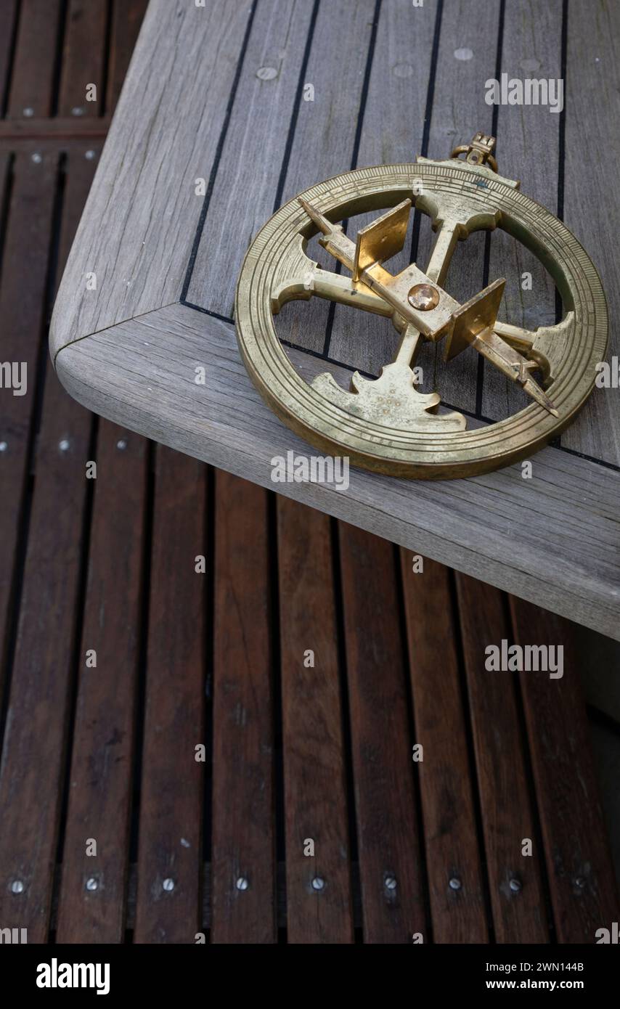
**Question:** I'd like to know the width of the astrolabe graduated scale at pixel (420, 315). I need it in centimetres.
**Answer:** Approx. 19.6 centimetres.

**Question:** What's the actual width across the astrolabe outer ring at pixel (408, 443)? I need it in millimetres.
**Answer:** Approx. 199 millimetres.

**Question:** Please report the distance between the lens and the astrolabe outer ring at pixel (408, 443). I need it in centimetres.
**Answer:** Approx. 73.0 centimetres.

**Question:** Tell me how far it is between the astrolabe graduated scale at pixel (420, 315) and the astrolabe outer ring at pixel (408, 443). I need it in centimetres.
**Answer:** Approx. 7.4 centimetres.

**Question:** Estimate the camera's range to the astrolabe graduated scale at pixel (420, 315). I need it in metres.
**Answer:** Approx. 0.755 metres.

